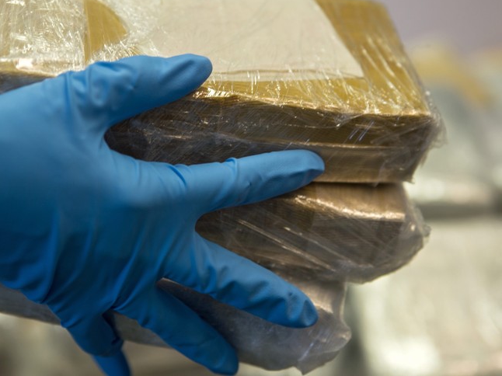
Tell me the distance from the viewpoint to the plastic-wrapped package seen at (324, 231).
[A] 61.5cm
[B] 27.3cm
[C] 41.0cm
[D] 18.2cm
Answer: C
